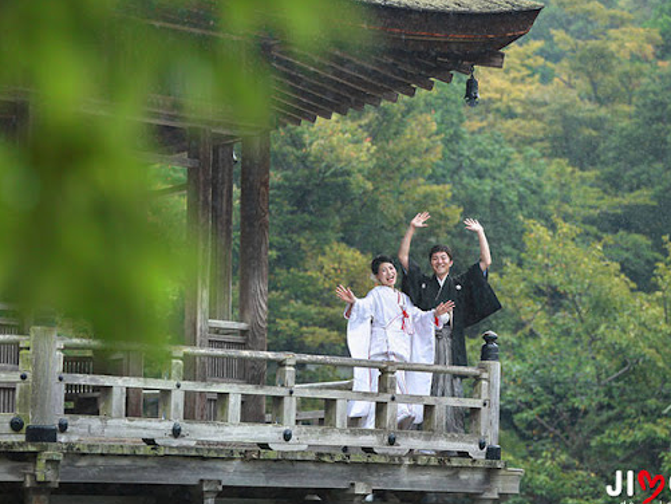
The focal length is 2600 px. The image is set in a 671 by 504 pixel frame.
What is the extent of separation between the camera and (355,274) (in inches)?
2047

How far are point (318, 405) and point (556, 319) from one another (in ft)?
17.1

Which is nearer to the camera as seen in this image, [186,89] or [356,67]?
[186,89]

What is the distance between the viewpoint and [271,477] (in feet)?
56.4

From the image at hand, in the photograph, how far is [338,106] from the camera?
877 inches

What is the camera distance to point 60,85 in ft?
8.04

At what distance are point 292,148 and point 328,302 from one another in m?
3.27

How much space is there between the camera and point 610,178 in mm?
70111

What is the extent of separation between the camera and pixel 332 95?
72.0 ft

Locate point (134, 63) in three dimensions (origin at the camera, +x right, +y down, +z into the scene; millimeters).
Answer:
(-208, -195, 2692)

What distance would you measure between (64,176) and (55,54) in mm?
121

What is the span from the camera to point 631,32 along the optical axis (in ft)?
262

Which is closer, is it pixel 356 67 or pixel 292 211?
pixel 356 67

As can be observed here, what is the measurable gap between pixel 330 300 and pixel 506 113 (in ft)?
82.2

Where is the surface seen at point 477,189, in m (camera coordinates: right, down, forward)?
(3.53, -1.55, 64.65)

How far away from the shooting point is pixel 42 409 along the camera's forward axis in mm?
15060

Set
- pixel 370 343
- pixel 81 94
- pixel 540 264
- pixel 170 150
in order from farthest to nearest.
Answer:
pixel 540 264 → pixel 170 150 → pixel 370 343 → pixel 81 94

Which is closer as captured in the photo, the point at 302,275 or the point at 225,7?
the point at 225,7

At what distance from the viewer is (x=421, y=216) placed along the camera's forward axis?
19.8 metres

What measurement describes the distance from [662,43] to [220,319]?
60.1 metres

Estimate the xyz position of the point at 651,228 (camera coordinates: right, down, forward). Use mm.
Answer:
(8258, -612, 67867)

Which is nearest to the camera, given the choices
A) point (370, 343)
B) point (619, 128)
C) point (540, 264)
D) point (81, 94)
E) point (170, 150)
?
point (81, 94)

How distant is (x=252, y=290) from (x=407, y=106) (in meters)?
37.7
